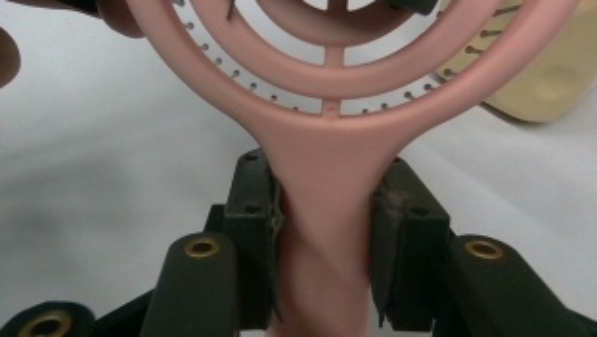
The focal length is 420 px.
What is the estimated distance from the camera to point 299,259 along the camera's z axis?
8.4 cm

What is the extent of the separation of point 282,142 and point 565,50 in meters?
0.174

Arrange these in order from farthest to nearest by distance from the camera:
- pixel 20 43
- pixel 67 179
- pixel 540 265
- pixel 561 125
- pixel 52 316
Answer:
pixel 20 43
pixel 561 125
pixel 67 179
pixel 540 265
pixel 52 316

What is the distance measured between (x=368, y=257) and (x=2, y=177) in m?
0.213

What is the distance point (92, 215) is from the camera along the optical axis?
0.199 meters

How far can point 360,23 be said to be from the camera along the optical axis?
0.207 ft

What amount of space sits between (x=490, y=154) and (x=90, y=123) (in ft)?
0.733

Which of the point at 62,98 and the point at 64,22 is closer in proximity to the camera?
the point at 62,98

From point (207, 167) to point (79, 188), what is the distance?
0.066 meters

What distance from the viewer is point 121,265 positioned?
18.3cm

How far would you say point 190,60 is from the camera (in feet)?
0.215

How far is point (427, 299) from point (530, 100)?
178 mm

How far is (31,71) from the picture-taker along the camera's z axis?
0.266m

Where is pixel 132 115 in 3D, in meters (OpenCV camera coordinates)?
(-0.098, -0.031, 0.240)

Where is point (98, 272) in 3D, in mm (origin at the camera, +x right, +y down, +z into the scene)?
(-89, 46, 181)

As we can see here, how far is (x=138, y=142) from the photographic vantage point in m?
0.228

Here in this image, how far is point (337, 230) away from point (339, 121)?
0.023 meters

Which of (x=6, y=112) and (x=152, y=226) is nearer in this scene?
(x=152, y=226)

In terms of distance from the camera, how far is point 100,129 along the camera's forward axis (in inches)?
9.21

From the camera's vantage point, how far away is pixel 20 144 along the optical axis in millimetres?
227

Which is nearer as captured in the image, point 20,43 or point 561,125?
point 561,125

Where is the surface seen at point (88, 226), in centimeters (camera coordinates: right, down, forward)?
(-10.1, 2.8, 19.5)

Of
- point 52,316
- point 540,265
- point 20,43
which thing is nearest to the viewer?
point 52,316
